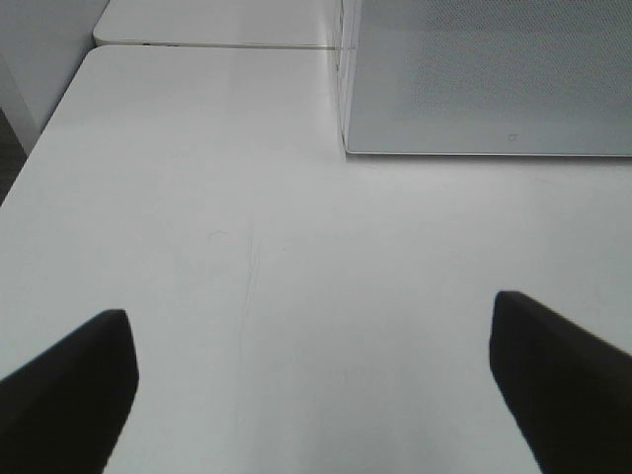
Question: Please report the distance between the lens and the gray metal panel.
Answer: roughly 18.0 inches

